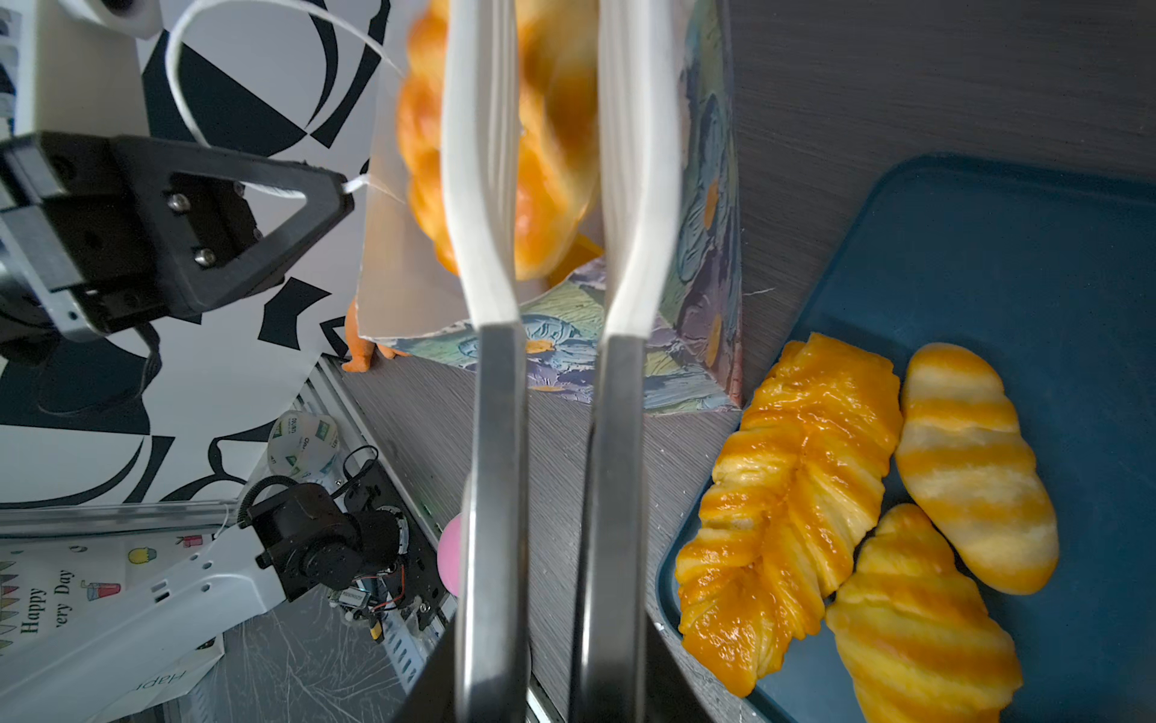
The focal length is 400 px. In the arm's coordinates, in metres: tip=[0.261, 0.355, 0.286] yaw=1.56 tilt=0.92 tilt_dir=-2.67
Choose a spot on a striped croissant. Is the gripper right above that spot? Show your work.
Striped croissant: at (789, 510)
Spot straight below the gripper: (718, 534)
Gap right in the picture: about 0.045 m
Gap up in the picture: about 0.014 m
Picture right, in the arm's axes = (cos(yaw), sin(yaw)) = (cos(1.56), sin(1.56)) = (0.011, 1.000)
Picture up, in the arm's axes = (-sin(yaw), cos(yaw)) = (-1.000, 0.011)
Move = gap right * picture right + gap up * picture up = 0.045 * (0.011, 1.000) + 0.014 * (-1.000, 0.011) = (-0.014, 0.045) m
Target = tip + move = (0.261, 0.355) + (-0.014, 0.045) = (0.247, 0.400) m
Distance to move = sqrt((-0.014)^2 + 0.045^2) = 0.047 m
Lined up (within 0.02 m)? 0.047 >= 0.02, so no
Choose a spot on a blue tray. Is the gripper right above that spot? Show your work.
Blue tray: at (1001, 259)
Spot straight below the gripper: (718, 534)
Gap right in the picture: about 0.187 m
Gap up in the picture: about 0.157 m
Picture right, in the arm's axes = (cos(yaw), sin(yaw)) = (cos(1.56), sin(1.56)) = (0.011, 1.000)
Picture up, in the arm's axes = (-sin(yaw), cos(yaw)) = (-1.000, 0.011)
Move = gap right * picture right + gap up * picture up = 0.187 * (0.011, 1.000) + 0.157 * (-1.000, 0.011) = (-0.155, 0.189) m
Target = tip + move = (0.261, 0.355) + (-0.155, 0.189) = (0.106, 0.544) m
Distance to move = sqrt((-0.155)^2 + 0.189^2) = 0.244 m
Lined up (within 0.02 m)? 0.244 >= 0.02, so no
